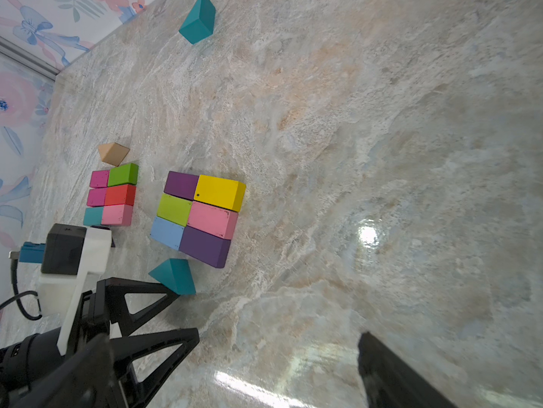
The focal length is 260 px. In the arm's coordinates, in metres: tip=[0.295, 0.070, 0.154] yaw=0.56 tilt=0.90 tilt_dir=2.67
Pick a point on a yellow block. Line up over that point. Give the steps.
Yellow block: at (217, 191)
Going straight down, the gripper lands at: (335, 310)
Error right in the picture ≈ -0.114 m
Error up in the picture ≈ 0.112 m
Picture right, in the arm's axes = (cos(yaw), sin(yaw)) = (cos(0.56), sin(0.56)) = (0.847, 0.531)
Picture up, in the arm's axes = (-sin(yaw), cos(yaw)) = (-0.531, 0.847)
Move = error right × picture right + error up × picture up = -0.114 × (0.847, 0.531) + 0.112 × (-0.531, 0.847) = (-0.156, 0.034) m
Goal = tip + move = (0.295, 0.070) + (-0.156, 0.034) = (0.139, 0.104) m
Distance to move = √((-0.156)² + 0.034²) = 0.160 m
Already lined up (within 0.02 m)? 0.160 ≥ 0.02, so no
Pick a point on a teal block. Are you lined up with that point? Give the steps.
Teal block: at (197, 28)
Going straight down, the gripper lands at: (335, 310)
Error right in the picture ≈ -0.152 m
Error up in the picture ≈ 0.343 m
Picture right, in the arm's axes = (cos(yaw), sin(yaw)) = (cos(0.56), sin(0.56)) = (0.847, 0.531)
Picture up, in the arm's axes = (-sin(yaw), cos(yaw)) = (-0.531, 0.847)
Move = error right × picture right + error up × picture up = -0.152 × (0.847, 0.531) + 0.343 × (-0.531, 0.847) = (-0.311, 0.210) m
Goal = tip + move = (0.295, 0.070) + (-0.311, 0.210) = (-0.016, 0.280) m
Distance to move = √((-0.311)² + 0.210²) = 0.375 m
Lined up (within 0.02 m)? 0.375 ≥ 0.02, so no
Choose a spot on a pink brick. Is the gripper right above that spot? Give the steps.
Pink brick: at (213, 219)
Going straight down, the gripper lands at: (335, 310)
Error right in the picture ≈ -0.121 m
Error up in the picture ≈ 0.082 m
Picture right, in the arm's axes = (cos(yaw), sin(yaw)) = (cos(0.56), sin(0.56)) = (0.847, 0.531)
Picture up, in the arm's axes = (-sin(yaw), cos(yaw)) = (-0.531, 0.847)
Move = error right × picture right + error up × picture up = -0.121 × (0.847, 0.531) + 0.082 × (-0.531, 0.847) = (-0.146, 0.005) m
Goal = tip + move = (0.295, 0.070) + (-0.146, 0.005) = (0.149, 0.075) m
Distance to move = √((-0.146)² + 0.005²) = 0.146 m
Lined up (within 0.02 m)? 0.146 ≥ 0.02, so no
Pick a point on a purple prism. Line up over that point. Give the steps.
Purple prism: at (205, 246)
Going straight down, the gripper lands at: (335, 310)
Error right in the picture ≈ -0.131 m
Error up in the picture ≈ 0.054 m
Picture right, in the arm's axes = (cos(yaw), sin(yaw)) = (cos(0.56), sin(0.56)) = (0.847, 0.531)
Picture up, in the arm's axes = (-sin(yaw), cos(yaw)) = (-0.531, 0.847)
Move = error right × picture right + error up × picture up = -0.131 × (0.847, 0.531) + 0.054 × (-0.531, 0.847) = (-0.140, -0.024) m
Goal = tip + move = (0.295, 0.070) + (-0.140, -0.024) = (0.155, 0.046) m
Distance to move = √((-0.140)² + (-0.024)²) = 0.142 m
Already lined up (within 0.02 m)? 0.142 ≥ 0.02, so no
